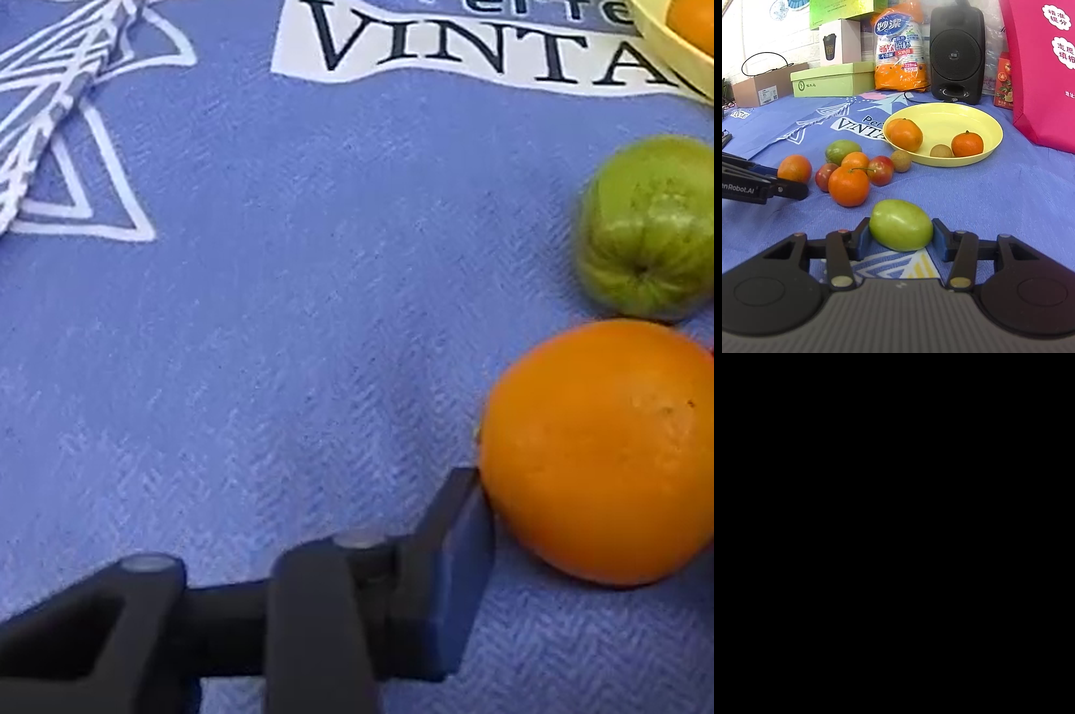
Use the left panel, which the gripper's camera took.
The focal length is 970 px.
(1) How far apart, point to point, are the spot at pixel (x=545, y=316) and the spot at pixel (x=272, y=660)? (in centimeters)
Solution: 13.1 centimeters
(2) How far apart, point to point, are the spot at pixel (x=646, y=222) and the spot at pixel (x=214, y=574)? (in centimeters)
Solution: 10.8 centimeters
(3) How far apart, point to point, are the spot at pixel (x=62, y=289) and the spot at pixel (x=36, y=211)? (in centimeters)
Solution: 3.0 centimeters
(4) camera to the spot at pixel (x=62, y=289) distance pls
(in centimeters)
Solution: 21.2 centimeters
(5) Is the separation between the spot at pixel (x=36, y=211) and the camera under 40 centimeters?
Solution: yep
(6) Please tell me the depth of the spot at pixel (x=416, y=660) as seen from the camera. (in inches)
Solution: 4.2 inches
